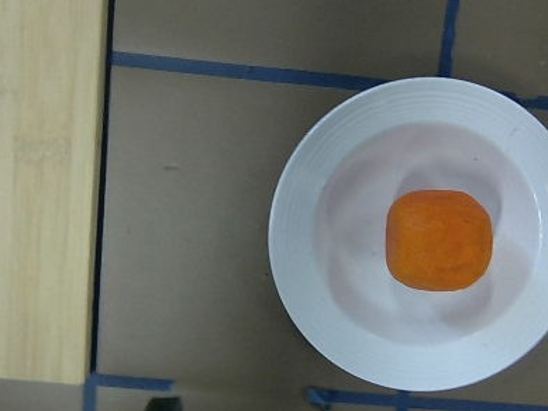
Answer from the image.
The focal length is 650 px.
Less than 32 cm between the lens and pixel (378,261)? no
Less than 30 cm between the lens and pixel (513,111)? no
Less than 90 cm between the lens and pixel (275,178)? yes
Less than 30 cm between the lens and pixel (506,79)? no
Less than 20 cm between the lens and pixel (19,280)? no
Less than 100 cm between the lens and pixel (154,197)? yes
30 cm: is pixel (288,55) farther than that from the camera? yes
